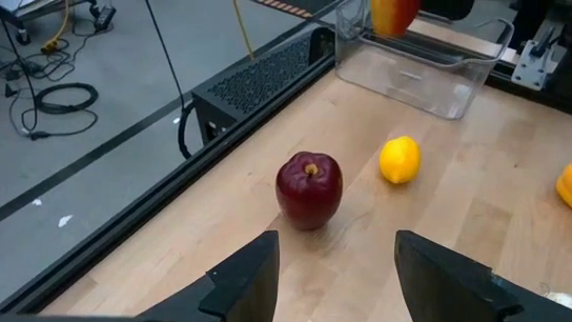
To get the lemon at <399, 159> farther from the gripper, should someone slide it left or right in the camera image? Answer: right
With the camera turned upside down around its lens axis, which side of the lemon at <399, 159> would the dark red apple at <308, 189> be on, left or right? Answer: right
